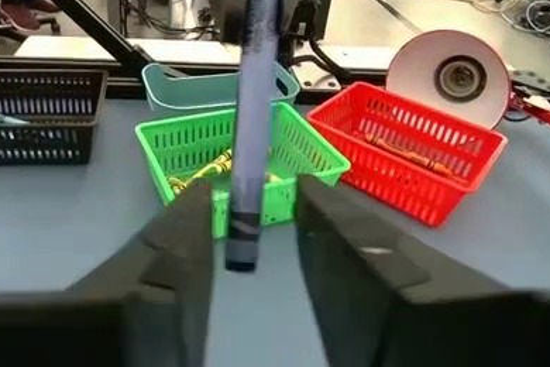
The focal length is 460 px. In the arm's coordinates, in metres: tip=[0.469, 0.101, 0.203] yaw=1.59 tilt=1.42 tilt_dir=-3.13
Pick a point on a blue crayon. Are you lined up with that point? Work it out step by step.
Blue crayon: at (250, 85)
Going straight down, the gripper lands at: (252, 202)
Gap right in the picture ≈ -0.001 m
Gap up in the picture ≈ 0.014 m
Picture right, in the arm's axes = (cos(yaw), sin(yaw)) = (cos(1.59), sin(1.59)) = (-0.019, 1.000)
Picture up, in the arm's axes = (-sin(yaw), cos(yaw)) = (-1.000, -0.019)
Move = gap right × picture right + gap up × picture up = -0.001 × (-0.019, 1.000) + 0.014 × (-1.000, -0.019) = (-0.014, -0.001) m
Goal = tip + move = (0.469, 0.101) + (-0.014, -0.001) = (0.455, 0.100) m
Distance to move = √((-0.014)² + (-0.001)²) = 0.014 m
Lined up (within 0.02 m)? 0.014 < 0.02, so yes
